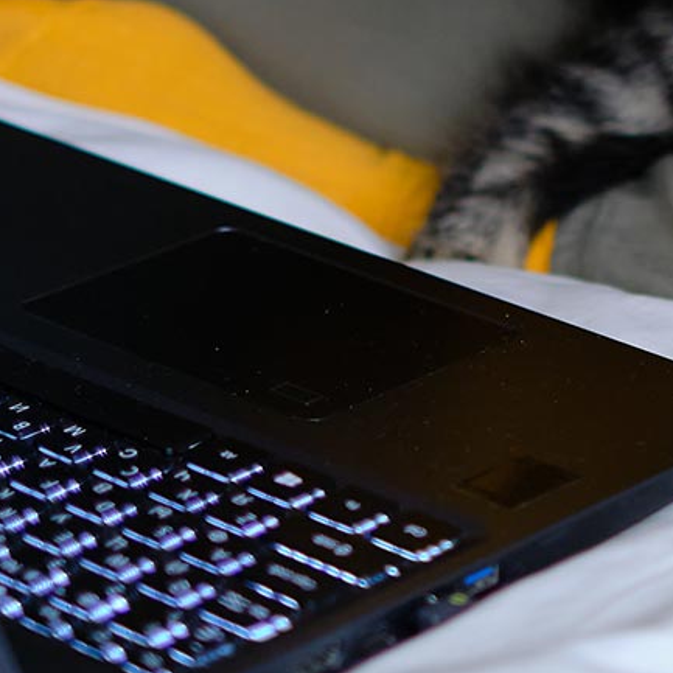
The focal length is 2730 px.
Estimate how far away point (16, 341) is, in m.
0.595
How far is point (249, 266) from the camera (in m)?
0.640
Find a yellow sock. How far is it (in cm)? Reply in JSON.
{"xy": [179, 94], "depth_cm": 79.2}
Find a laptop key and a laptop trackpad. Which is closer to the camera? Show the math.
Laptop key: at (334, 554), depth: about 53.2 cm
Laptop trackpad: at (271, 324), depth: about 61.2 cm
Compare the depths: 53.2 < 61.2
Answer: laptop key
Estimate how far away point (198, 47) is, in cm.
80.6
